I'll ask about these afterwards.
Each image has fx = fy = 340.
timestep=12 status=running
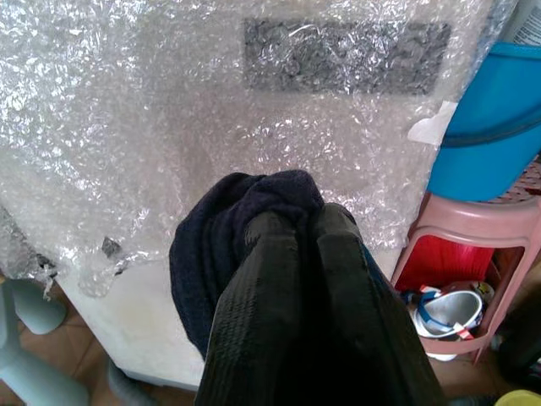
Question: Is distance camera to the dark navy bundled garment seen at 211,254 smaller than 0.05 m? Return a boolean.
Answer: false

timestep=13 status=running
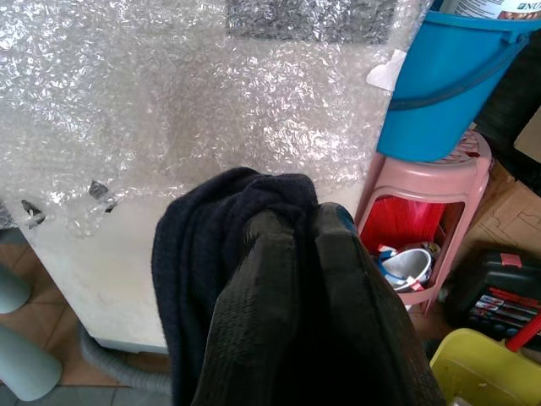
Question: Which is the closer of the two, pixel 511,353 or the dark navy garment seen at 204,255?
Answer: the dark navy garment seen at 204,255

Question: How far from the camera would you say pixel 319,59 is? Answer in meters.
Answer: 0.299 m

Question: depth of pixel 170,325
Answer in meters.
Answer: 0.102 m

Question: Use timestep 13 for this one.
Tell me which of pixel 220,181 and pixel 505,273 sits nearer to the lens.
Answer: pixel 220,181

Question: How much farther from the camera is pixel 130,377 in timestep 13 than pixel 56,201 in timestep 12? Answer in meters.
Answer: 0.441 m

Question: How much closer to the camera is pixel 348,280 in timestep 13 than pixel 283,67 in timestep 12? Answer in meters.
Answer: 0.178 m

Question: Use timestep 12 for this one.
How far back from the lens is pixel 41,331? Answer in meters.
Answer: 0.867 m

